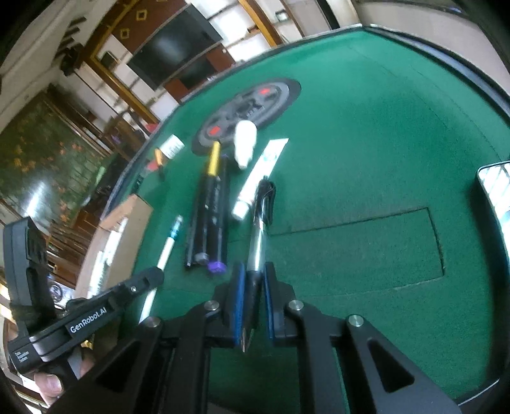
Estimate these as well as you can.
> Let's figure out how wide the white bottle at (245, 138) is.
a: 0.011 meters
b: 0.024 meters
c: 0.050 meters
b
